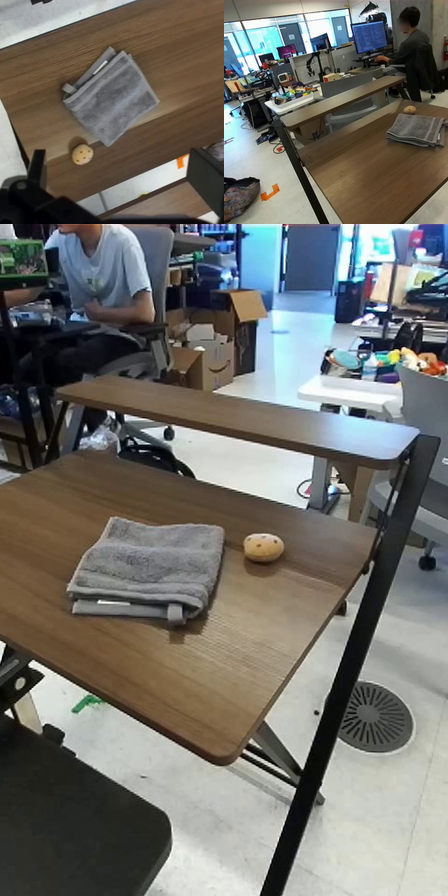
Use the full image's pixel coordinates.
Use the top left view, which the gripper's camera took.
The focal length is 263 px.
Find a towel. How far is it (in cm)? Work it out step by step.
Position in the image: (113, 98)
Opposite edges: (79, 122), (140, 70)
Size in the image = sqrt((140 - 79)**2 + (122 - 70)**2) = 80 px
Real size ~ 17.5 cm
Distance from the camera = focal length * real size / size in the image = 263 * 17.5 / 80 = 57.5 cm
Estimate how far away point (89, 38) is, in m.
0.536
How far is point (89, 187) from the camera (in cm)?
71.4
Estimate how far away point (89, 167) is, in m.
0.684
